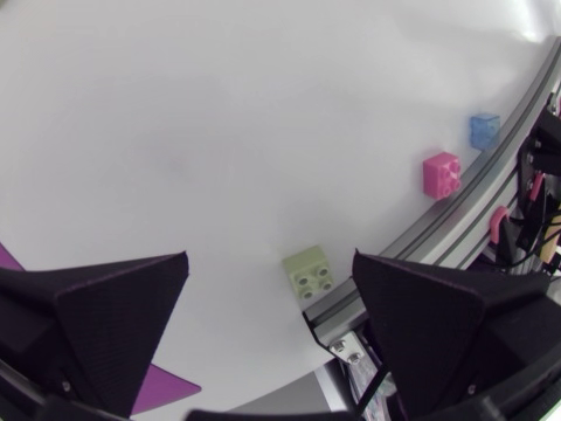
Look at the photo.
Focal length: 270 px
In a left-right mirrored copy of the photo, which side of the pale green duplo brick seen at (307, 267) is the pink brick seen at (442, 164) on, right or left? left
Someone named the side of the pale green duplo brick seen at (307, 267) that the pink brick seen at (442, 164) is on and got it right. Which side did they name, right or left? right
